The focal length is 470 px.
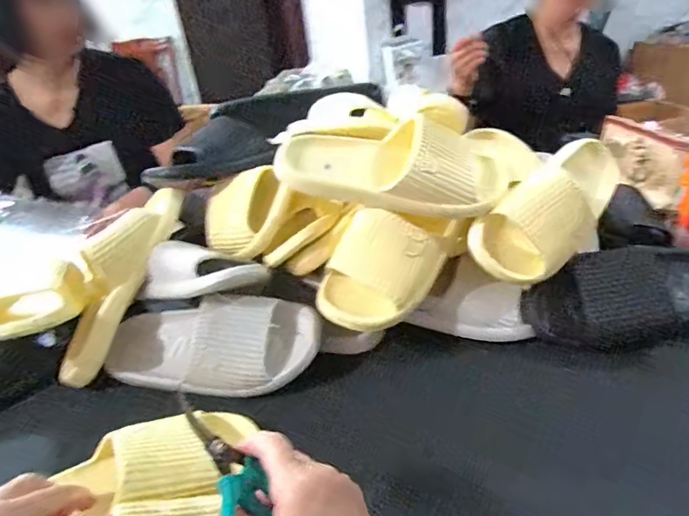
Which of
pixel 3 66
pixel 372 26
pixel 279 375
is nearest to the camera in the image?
pixel 279 375

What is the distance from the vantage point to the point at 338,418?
1.853ft

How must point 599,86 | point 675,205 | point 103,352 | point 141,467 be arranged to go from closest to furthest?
point 141,467 → point 103,352 → point 675,205 → point 599,86

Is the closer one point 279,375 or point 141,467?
point 141,467

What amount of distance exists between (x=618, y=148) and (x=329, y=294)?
60.4cm

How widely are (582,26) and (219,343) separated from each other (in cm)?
133.5

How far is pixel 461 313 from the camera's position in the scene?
55.0 centimetres

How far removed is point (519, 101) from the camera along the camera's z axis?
1.37 m

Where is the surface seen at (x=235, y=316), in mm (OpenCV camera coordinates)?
(-119, 65, 524)

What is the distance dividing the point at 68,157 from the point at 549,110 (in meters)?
1.29

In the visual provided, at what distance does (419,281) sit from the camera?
50.3 cm

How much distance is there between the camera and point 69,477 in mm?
444

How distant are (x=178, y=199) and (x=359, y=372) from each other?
0.31 m

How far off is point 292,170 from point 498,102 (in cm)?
108.2

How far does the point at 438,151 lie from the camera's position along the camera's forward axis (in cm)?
48.4

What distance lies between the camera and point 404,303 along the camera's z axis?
503 mm

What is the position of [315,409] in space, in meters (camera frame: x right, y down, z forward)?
(-0.034, 0.180, 0.558)

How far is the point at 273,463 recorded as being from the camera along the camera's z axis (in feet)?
1.01

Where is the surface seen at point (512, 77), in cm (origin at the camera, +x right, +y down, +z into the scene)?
(49.3, -52.7, 134.4)

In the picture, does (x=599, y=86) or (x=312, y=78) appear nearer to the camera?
(x=599, y=86)

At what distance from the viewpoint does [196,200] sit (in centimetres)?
67.1

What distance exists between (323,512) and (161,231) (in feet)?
1.32

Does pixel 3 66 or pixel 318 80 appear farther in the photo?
pixel 318 80
